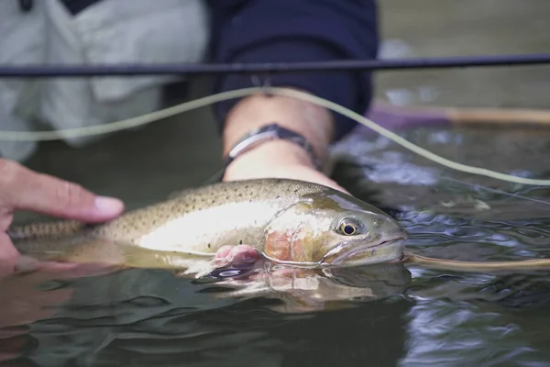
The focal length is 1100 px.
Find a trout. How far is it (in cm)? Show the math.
Pixel: (228, 223)
Edges: (11, 237), (396, 223)
Apparent size = sqrt((396 - 11)^2 + (237 - 223)^2) = 385 px
Physical size: about 32.0 cm
Distance = focal length * physical size / apparent size = 1100 * 32.0 / 385 = 91.4 cm
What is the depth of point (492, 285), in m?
0.836
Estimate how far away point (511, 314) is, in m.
0.801
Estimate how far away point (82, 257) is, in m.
0.947
